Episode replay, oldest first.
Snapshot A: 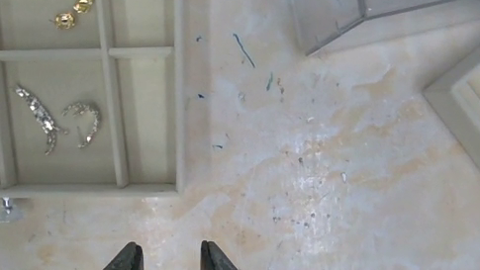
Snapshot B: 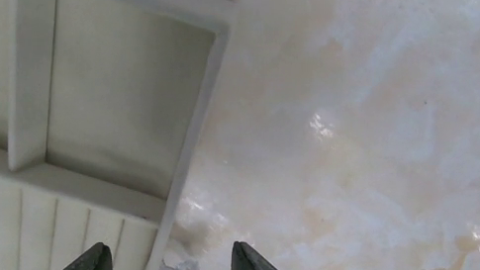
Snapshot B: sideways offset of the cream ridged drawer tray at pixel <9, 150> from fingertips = Left: 2.7 in
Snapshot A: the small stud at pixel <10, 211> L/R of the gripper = Left
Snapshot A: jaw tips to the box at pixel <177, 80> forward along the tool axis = 5.1 in
